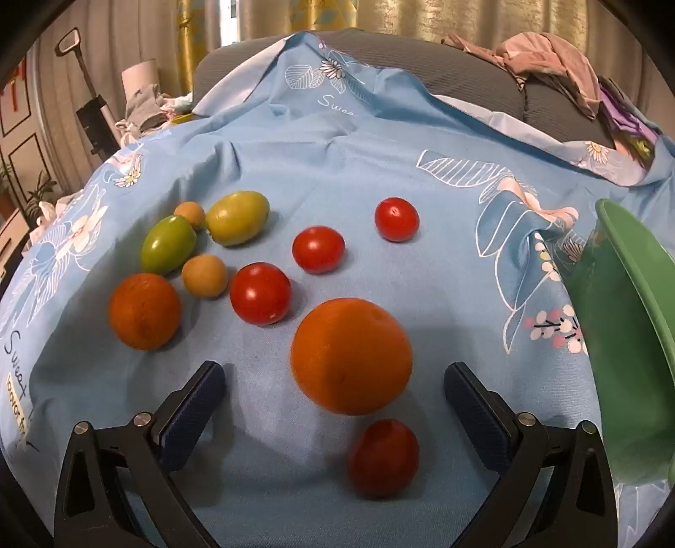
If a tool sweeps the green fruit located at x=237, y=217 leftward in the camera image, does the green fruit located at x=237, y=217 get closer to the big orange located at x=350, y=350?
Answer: No
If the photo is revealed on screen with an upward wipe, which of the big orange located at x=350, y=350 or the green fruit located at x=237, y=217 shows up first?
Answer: The big orange
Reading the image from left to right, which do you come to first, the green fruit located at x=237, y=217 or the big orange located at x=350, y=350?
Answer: The green fruit
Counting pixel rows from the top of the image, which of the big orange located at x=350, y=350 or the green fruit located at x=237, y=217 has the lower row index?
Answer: The green fruit
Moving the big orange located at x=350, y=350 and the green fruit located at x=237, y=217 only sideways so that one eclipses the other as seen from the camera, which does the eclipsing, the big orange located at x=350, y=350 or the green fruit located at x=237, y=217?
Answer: The big orange
